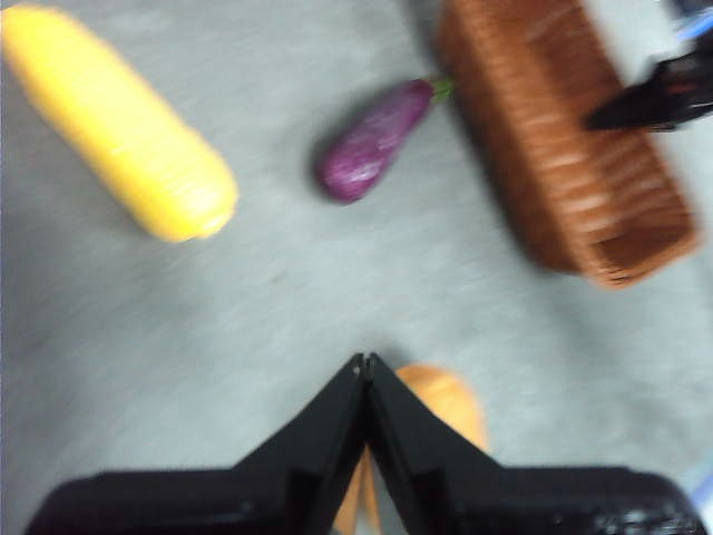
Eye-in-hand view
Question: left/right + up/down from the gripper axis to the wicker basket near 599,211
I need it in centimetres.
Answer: right: 22.1 centimetres, down: 4.5 centimetres

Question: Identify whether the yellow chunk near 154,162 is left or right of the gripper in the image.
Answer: left

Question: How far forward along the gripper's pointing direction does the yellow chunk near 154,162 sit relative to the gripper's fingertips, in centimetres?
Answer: 11.9 centimetres

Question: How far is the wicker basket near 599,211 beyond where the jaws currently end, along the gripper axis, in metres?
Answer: 0.352 metres

